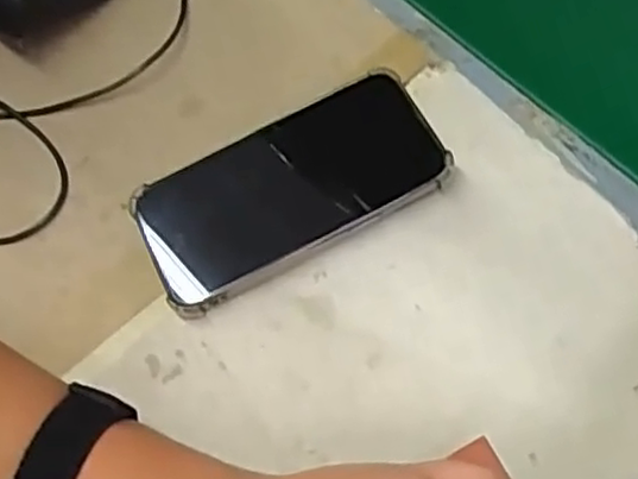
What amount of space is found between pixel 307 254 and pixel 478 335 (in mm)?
96

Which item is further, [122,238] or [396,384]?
[122,238]

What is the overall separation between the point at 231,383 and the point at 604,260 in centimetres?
19.7

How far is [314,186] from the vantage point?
457 mm

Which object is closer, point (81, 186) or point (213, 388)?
point (213, 388)

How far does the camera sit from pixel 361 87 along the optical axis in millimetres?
454

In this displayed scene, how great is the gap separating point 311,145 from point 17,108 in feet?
0.615

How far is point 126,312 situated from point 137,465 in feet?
0.443

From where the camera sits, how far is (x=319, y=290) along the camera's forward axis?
426 millimetres

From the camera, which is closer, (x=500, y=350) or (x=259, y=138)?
(x=500, y=350)

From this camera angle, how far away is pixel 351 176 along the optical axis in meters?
0.456

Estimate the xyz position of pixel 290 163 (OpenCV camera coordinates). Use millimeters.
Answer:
(-16, -43, 458)

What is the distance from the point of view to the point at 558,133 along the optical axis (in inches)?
17.47

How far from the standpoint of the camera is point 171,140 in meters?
0.477

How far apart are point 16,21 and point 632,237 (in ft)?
1.238

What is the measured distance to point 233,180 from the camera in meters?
0.457

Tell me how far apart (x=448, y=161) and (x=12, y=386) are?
0.766ft

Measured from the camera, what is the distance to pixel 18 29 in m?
0.504

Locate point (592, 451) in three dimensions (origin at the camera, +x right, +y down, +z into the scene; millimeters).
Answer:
(127, 98, 376)

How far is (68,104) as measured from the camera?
49.6cm

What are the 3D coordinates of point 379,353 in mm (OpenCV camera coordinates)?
(30, 57, 409)
